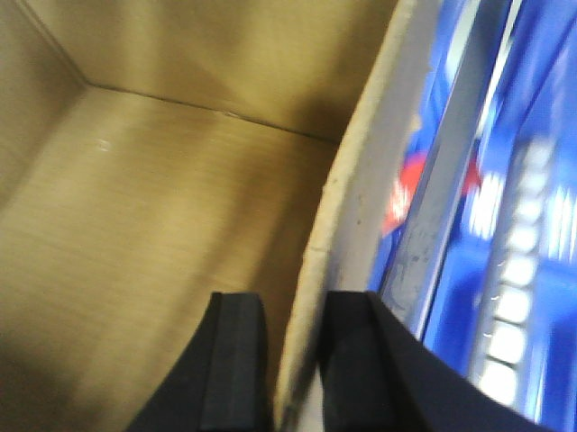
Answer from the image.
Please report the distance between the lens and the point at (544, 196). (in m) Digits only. 0.440
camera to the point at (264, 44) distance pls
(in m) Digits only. 0.288
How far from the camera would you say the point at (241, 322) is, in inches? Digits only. 3.7
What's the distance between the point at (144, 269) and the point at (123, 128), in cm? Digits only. 13.5
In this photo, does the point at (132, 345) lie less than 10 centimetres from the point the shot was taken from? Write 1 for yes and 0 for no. 0
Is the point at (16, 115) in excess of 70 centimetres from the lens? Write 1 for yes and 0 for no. 0
